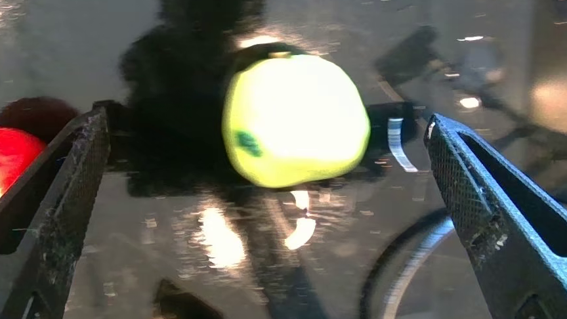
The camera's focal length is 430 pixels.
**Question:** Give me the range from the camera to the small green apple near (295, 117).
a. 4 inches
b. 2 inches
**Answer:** a

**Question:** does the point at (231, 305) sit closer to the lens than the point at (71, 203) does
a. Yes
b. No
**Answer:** b

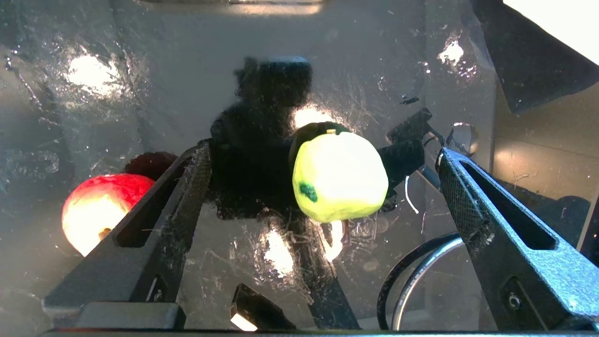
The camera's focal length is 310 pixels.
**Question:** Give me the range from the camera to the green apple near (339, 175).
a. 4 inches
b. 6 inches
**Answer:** a

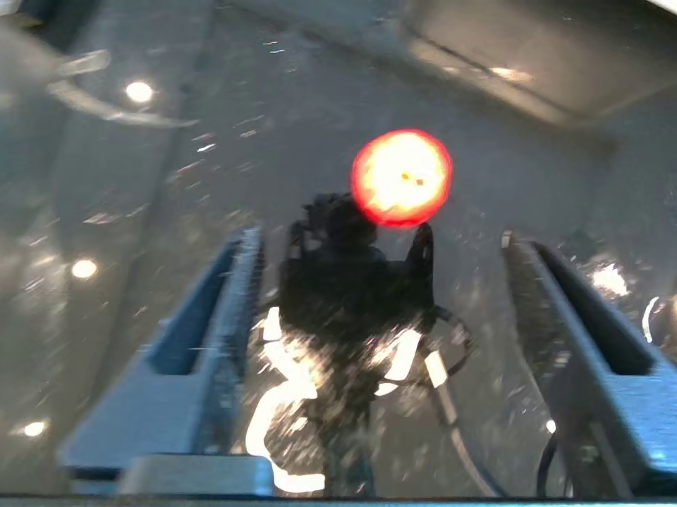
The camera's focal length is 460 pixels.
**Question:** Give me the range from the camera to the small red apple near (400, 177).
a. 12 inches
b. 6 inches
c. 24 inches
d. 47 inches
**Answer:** b

